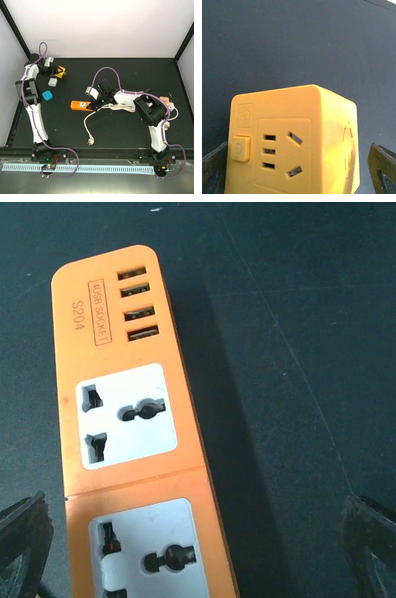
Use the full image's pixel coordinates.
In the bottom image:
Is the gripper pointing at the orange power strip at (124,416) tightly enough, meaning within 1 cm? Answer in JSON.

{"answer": false}

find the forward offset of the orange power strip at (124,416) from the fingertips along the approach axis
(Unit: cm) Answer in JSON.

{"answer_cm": 3.4}

